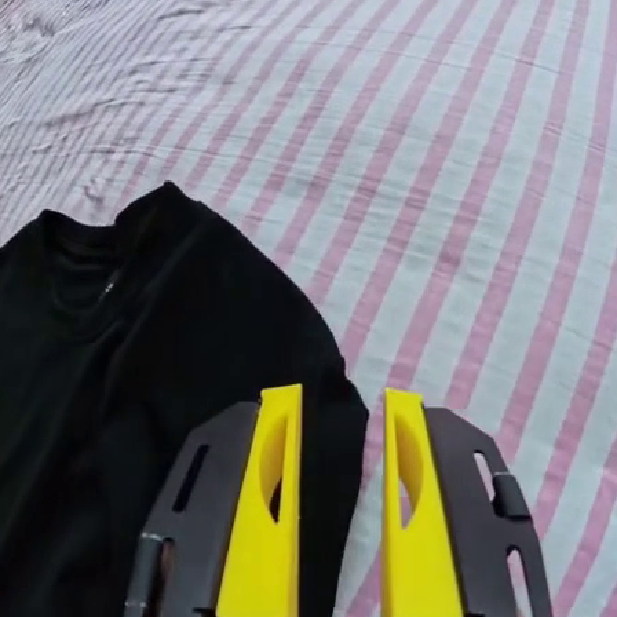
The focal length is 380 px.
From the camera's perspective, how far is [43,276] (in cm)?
34.9

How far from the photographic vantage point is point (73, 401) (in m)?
0.279

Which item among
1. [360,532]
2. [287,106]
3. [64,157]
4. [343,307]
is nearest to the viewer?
[360,532]

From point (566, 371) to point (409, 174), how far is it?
169 mm

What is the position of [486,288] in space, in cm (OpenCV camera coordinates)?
(11.0, -1.6, 22.6)

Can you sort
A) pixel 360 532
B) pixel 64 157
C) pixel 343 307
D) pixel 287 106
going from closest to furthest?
pixel 360 532 < pixel 343 307 < pixel 287 106 < pixel 64 157

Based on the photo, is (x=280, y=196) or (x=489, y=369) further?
(x=280, y=196)

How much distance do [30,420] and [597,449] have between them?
44.5cm

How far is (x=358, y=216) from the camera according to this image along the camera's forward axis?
0.269 metres

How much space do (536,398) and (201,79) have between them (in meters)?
0.420

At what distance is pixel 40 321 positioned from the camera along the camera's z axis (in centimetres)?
33.2

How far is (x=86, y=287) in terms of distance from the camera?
0.324 metres

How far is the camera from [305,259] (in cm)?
27.1

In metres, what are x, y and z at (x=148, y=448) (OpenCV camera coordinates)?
(-0.116, 0.094, 0.250)

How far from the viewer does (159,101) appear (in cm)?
38.3

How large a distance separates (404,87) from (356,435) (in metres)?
0.275

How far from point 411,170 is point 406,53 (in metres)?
0.140

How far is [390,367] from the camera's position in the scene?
22.7 centimetres

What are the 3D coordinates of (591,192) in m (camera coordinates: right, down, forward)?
(0.194, -0.093, 0.226)

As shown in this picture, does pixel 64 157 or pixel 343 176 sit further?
pixel 64 157

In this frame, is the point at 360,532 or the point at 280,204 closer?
the point at 360,532

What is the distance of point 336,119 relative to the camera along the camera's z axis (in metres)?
0.300

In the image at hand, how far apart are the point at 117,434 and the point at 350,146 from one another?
276 millimetres
